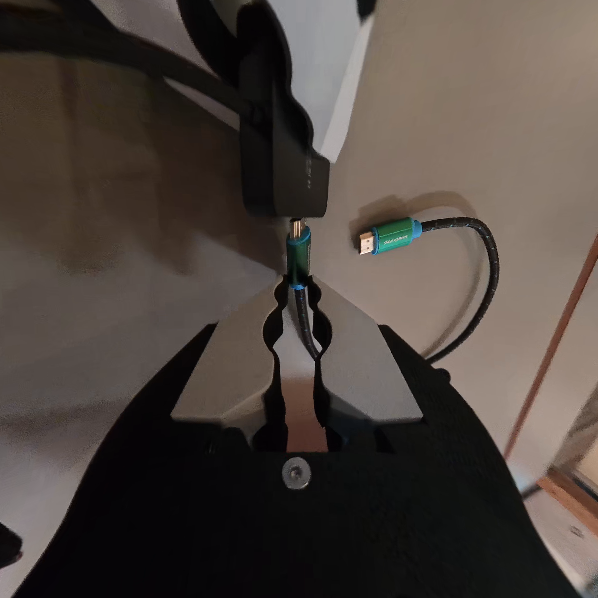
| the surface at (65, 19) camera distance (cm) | 3.8 |
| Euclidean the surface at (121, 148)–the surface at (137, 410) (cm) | 11.1 |
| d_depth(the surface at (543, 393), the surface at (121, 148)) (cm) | 25.2 |
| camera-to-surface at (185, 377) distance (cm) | 7.5 |
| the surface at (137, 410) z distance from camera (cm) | 6.6 |
